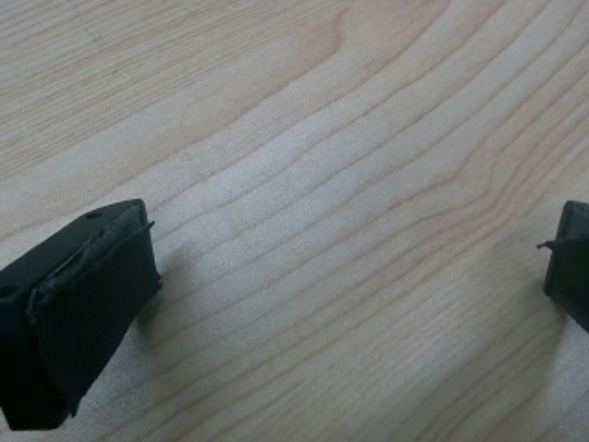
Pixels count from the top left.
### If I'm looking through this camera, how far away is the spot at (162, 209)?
approx. 10.6 cm

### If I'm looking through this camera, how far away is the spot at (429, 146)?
approx. 10.9 cm

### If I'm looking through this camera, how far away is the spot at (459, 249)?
approx. 9.7 cm

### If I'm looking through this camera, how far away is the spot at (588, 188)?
approx. 10.1 cm

